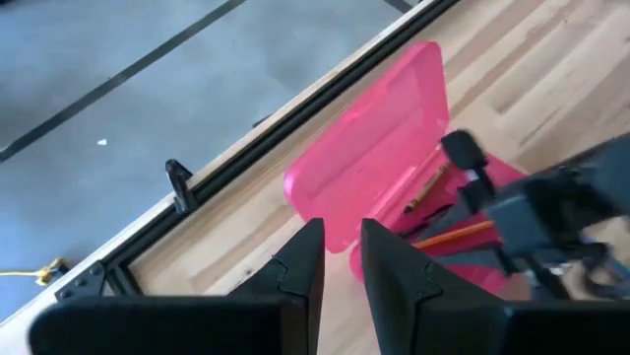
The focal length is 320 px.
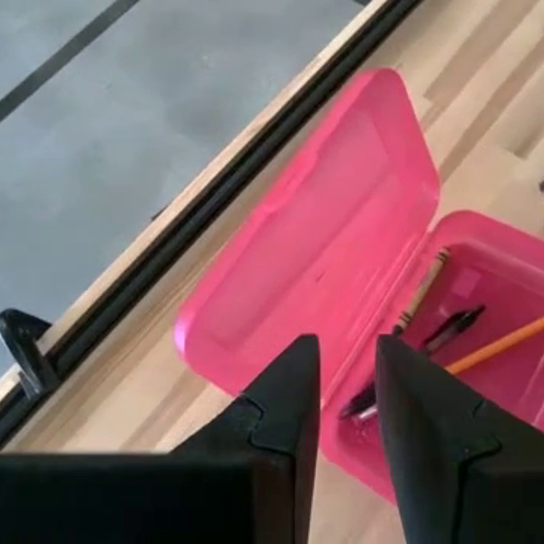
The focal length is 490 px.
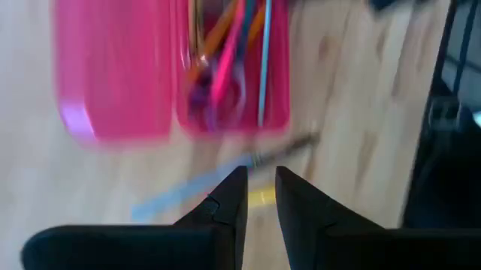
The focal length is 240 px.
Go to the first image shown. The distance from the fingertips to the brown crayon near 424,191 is 33.4 centimeters.
